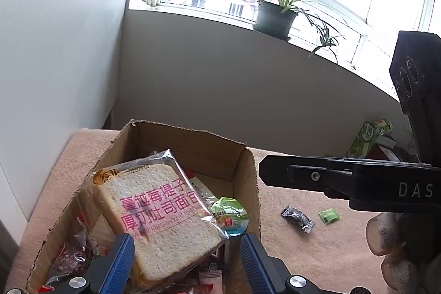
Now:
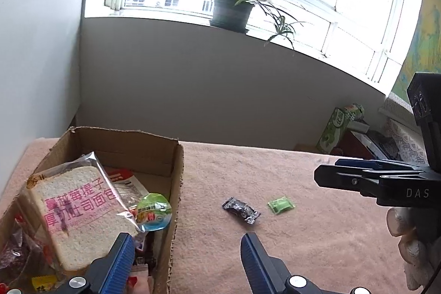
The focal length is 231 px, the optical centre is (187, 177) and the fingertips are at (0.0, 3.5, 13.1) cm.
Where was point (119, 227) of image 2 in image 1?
[202, 233]
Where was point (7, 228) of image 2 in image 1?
[66, 228]
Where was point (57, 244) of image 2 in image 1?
[136, 250]
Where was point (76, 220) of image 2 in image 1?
[157, 223]
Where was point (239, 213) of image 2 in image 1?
[297, 222]
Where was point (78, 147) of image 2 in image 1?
[136, 142]
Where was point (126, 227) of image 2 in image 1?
[209, 232]
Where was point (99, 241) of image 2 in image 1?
[183, 247]
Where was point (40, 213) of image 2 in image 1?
[113, 213]
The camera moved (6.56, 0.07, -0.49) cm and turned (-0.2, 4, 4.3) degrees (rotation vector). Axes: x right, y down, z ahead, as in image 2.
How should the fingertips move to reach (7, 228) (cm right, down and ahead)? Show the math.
Same point in image 1: (66, 228)
Lens distortion: too large to triangulate
Estimated depth: about 17.4 cm
Right of the camera: about -18.0 cm
Down from the camera: about 5.1 cm
Offset = (right, down, depth) - fingertips = (-18.0, 5.1, 17.4) - (0.0, 3.5, 13.1) = (-18.0, 1.6, 4.3) cm
Is that point where the fingertips would close? no
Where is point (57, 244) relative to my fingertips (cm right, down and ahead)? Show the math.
Same point in image 1: (136, 250)
Lens distortion: too large to triangulate
Estimated depth: about 16.9 cm
Right of the camera: about -11.2 cm
Down from the camera: about 5.7 cm
Offset = (right, down, depth) - fingertips = (-11.2, 5.7, 16.9) - (0.0, 3.5, 13.1) = (-11.2, 2.2, 3.8) cm
Is that point where the fingertips would close? no
